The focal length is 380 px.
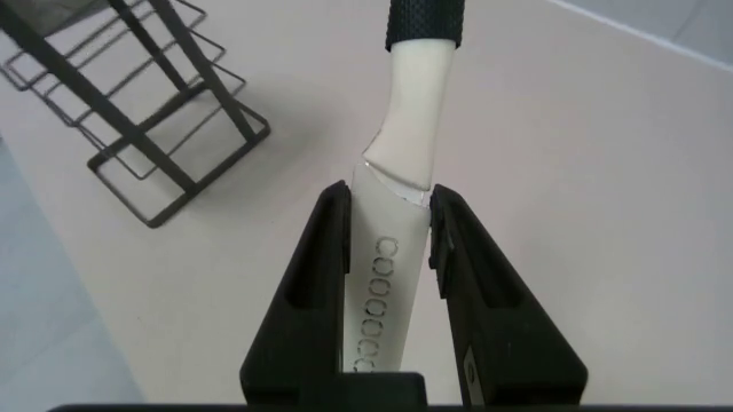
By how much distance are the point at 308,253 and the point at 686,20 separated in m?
0.499

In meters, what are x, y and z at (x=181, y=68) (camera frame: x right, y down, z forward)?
(-0.225, -0.171, 0.453)

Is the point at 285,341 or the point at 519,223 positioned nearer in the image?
the point at 285,341

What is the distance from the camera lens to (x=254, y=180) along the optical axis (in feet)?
1.155

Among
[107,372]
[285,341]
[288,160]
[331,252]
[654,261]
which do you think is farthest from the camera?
[107,372]

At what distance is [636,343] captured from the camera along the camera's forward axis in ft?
0.809

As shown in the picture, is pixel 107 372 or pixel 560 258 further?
pixel 107 372

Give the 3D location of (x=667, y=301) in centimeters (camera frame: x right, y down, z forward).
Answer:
(21.1, 6.5, 25.6)

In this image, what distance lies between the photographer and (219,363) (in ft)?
0.899

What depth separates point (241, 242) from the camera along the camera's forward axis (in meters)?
0.322

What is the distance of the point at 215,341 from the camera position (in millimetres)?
282

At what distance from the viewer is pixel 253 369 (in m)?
0.065

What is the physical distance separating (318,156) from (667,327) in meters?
0.300

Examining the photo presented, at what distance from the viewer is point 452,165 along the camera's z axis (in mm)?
333

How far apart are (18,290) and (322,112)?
53.31 inches

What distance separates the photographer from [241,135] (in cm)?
37.7

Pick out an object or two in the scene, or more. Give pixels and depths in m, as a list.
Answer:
- utensil (400, 126): 0.103 m

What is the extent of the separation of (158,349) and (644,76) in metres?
0.496
